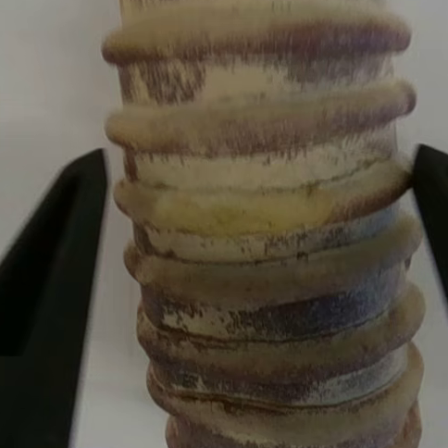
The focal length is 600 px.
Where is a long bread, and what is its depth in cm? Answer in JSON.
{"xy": [263, 223], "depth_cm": 10.8}
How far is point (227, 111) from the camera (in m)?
0.10
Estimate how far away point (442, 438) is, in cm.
17.9
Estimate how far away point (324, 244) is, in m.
0.11
